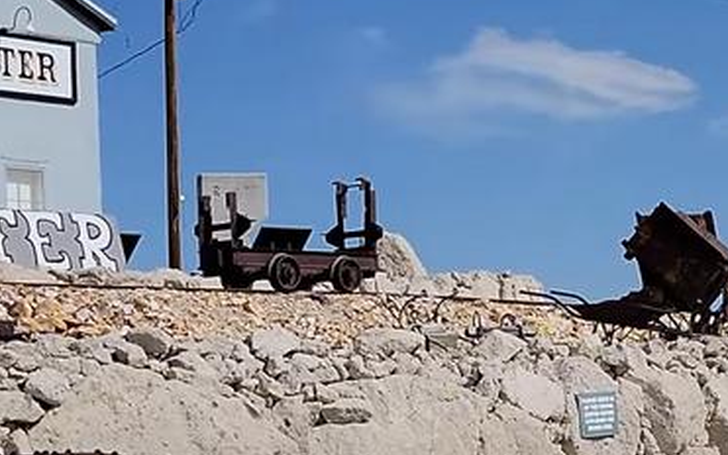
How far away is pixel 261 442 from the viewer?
30.4 ft

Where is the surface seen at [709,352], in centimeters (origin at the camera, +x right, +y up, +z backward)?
(265, -96, -1342)

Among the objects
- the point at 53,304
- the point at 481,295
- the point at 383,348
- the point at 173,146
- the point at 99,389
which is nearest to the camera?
the point at 99,389

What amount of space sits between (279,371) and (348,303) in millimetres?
10560

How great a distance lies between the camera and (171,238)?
29481 mm

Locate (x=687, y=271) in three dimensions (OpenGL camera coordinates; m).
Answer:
(3.35, -0.46, -18.11)

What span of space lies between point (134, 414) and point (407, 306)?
12.3 metres

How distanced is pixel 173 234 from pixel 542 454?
62.9 ft

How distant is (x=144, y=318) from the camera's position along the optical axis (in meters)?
17.4

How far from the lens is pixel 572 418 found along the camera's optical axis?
1133cm

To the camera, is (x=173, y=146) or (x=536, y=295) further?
(x=173, y=146)

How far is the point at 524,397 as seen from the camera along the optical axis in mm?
11043

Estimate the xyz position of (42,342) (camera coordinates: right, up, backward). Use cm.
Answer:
(-175, -63, -920)

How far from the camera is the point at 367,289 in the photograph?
919 inches

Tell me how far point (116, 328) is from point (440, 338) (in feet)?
19.8

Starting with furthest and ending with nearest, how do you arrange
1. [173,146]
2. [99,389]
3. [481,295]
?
[173,146]
[481,295]
[99,389]

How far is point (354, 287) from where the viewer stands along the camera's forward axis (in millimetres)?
23387

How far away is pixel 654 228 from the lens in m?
18.4

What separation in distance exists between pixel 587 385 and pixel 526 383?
637mm

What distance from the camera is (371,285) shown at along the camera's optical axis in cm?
2372

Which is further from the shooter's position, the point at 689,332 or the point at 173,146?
the point at 173,146

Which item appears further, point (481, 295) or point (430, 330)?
point (481, 295)

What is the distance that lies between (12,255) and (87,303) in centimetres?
494
